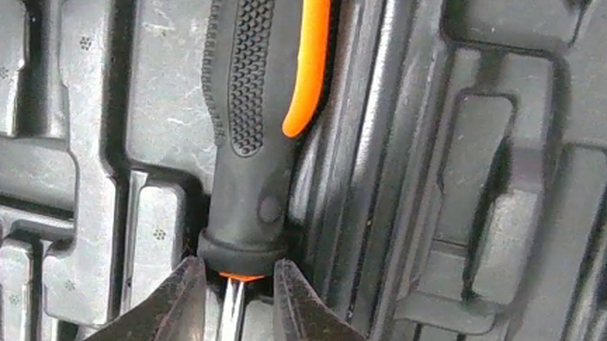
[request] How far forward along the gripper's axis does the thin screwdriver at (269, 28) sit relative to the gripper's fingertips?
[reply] Approximately 1.2 in.
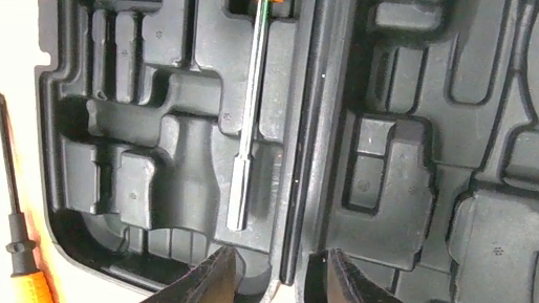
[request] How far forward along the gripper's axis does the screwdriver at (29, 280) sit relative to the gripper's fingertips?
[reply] Approximately 2.3 in.
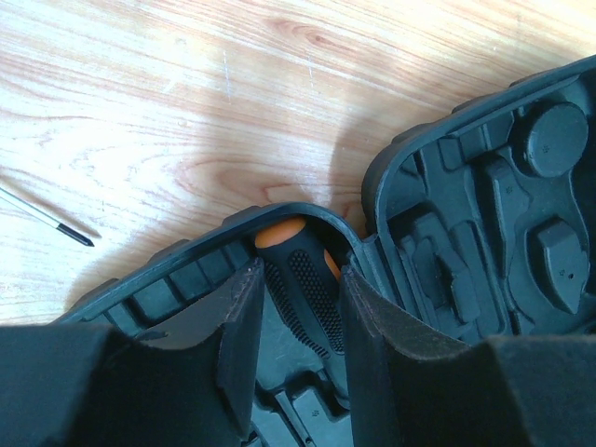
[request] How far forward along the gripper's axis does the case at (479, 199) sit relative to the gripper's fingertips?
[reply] Approximately 1.5 in.
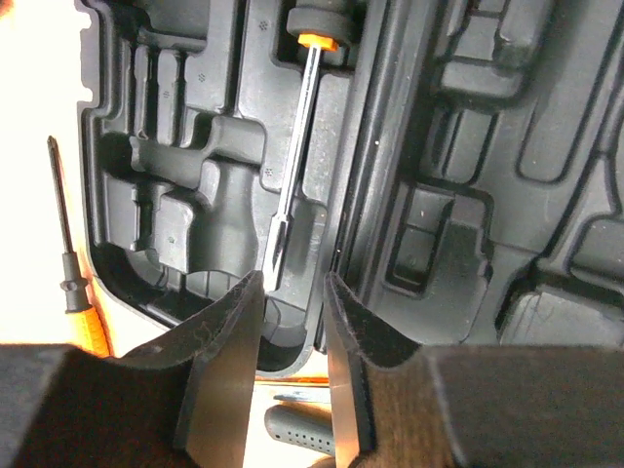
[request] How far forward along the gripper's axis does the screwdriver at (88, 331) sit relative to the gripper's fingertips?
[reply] Approximately 1.6 in.
